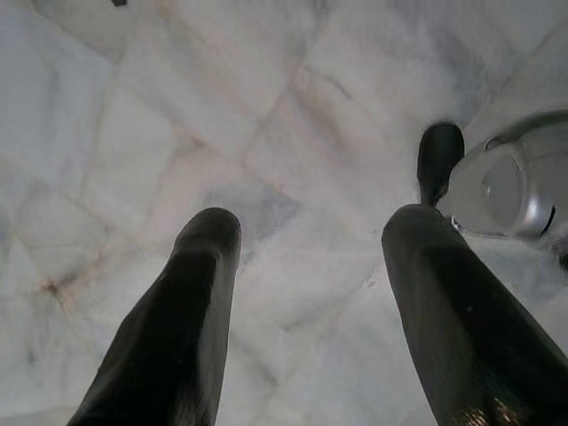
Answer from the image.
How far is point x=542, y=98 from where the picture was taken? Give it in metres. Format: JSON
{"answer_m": 0.54}

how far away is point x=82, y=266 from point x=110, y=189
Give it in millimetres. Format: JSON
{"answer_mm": 192}

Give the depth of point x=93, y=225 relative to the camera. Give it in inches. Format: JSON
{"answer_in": 28}

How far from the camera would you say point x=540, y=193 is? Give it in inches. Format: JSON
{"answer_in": 9}

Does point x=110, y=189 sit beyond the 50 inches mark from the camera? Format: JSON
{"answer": false}

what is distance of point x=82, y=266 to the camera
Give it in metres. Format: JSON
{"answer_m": 0.75}

